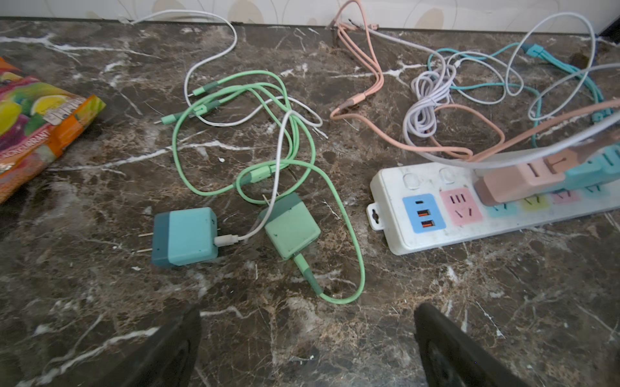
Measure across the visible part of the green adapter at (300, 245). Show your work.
Real size ≈ 3.7 cm
Opposite edges: (282, 257), (319, 234)
Size in the image = √((319 - 282)² + (257 - 234)²) = 44 px
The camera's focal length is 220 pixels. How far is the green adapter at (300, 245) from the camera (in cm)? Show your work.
Depth = focal length · real size / size in the image = 220 · 3.7 / 44 = 18.5 cm
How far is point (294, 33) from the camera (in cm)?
33.4
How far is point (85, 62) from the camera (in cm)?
27.0
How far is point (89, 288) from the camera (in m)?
0.180
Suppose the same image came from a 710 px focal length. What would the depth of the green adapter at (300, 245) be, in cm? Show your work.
Depth = focal length · real size / size in the image = 710 · 3.7 / 44 = 59.7 cm
